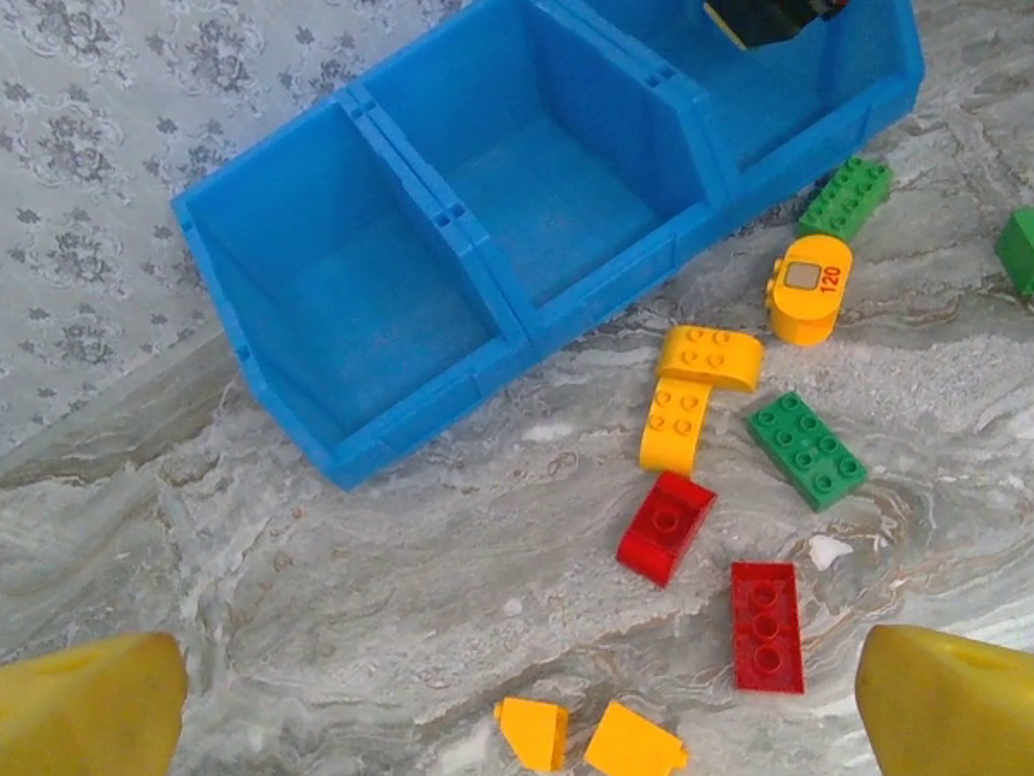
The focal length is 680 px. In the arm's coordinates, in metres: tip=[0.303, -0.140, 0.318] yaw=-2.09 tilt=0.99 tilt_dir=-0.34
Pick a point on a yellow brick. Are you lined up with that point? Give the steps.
Yellow brick: pixel (723, 360)
Going straight down, the gripper lands at: (669, 757)
Error right in the picture ≈ 0.057 m
Error up in the picture ≈ 0.216 m
Picture right, in the arm's axes = (cos(yaw), sin(yaw)) = (cos(-2.09), sin(-2.09)) = (-0.496, -0.868)
Picture up, in the arm's axes = (-sin(yaw), cos(yaw)) = (0.868, -0.496)
Move = error right × picture right + error up × picture up = 0.057 × (-0.496, -0.868) + 0.216 × (0.868, -0.496) = (0.159, -0.157) m
Target = tip + move = (0.303, -0.140) + (0.159, -0.157) = (0.462, -0.297) m
Distance to move = √(0.159² + (-0.157)²) = 0.223 m
Lined up (within 0.02 m)? 0.223 ≥ 0.02, so no
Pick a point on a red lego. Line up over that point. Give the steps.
Red lego: pixel (658, 541)
Going straight down, the gripper lands at: (669, 757)
Error right in the picture ≈ 0.006 m
Error up in the picture ≈ 0.109 m
Picture right, in the arm's axes = (cos(yaw), sin(yaw)) = (cos(-2.09), sin(-2.09)) = (-0.496, -0.868)
Picture up, in the arm's axes = (-sin(yaw), cos(yaw)) = (0.868, -0.496)
Move = error right × picture right + error up × picture up = 0.006 × (-0.496, -0.868) + 0.109 × (0.868, -0.496) = (0.092, -0.059) m
Target = tip + move = (0.303, -0.140) + (0.092, -0.059) = (0.395, -0.199) m
Distance to move = √(0.092² + (-0.059)²) = 0.109 m
Lined up before moving (within 0.02 m)? 0.109 ≥ 0.02, so no
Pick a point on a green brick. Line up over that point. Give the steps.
Green brick: pixel (792, 434)
Going straight down, the gripper lands at: (669, 757)
Error right in the picture ≈ 0.087 m
Error up in the picture ≈ 0.162 m
Picture right, in the arm's axes = (cos(yaw), sin(yaw)) = (cos(-2.09), sin(-2.09)) = (-0.496, -0.868)
Picture up, in the arm's axes = (-sin(yaw), cos(yaw)) = (0.868, -0.496)
Move = error right × picture right + error up × picture up = 0.087 × (-0.496, -0.868) + 0.162 × (0.868, -0.496) = (0.097, -0.156) m
Target = tip + move = (0.303, -0.140) + (0.097, -0.156) = (0.400, -0.296) m
Distance to move = √(0.097² + (-0.156)²) = 0.184 m
Lined up before moving (within 0.02 m)? 0.184 ≥ 0.02, so no
